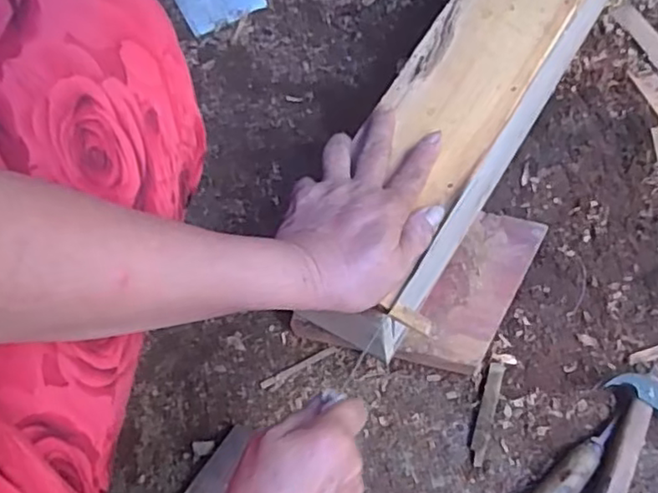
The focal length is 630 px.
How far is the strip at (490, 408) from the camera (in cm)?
60.0
